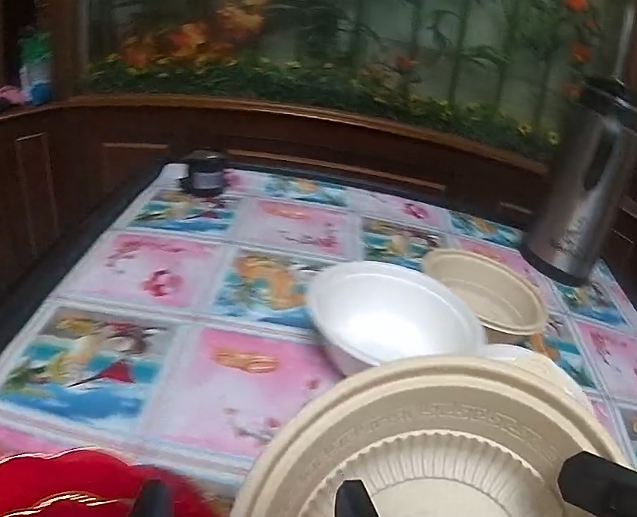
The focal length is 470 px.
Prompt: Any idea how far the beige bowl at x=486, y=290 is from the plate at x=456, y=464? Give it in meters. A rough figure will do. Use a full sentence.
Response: The direct distance between the beige bowl at x=486, y=290 and the plate at x=456, y=464 works out to 0.40 meters.

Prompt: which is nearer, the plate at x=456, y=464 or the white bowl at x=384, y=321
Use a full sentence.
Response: Between the plate at x=456, y=464 and the white bowl at x=384, y=321, the one more in the foreground is the plate.

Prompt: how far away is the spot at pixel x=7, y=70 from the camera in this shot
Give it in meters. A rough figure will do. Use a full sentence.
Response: From the look of it, the spot at pixel x=7, y=70 is 1.23 meters from the camera.

